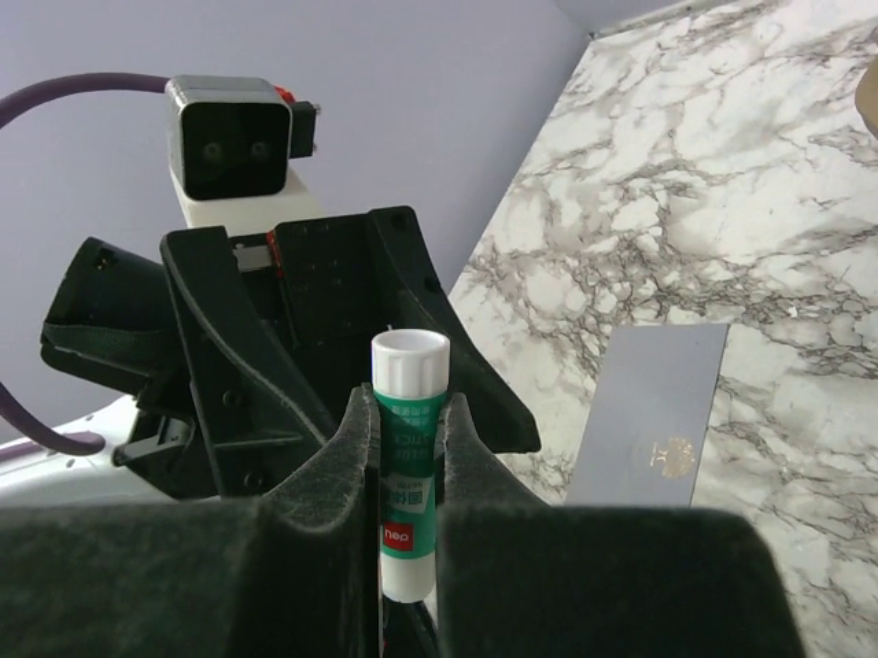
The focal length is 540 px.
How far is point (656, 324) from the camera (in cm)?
46.9
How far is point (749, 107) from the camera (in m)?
0.48
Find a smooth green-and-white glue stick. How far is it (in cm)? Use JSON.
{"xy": [409, 374], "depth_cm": 12.9}
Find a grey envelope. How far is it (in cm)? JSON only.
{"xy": [645, 413], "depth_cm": 44.0}
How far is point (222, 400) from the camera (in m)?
0.19
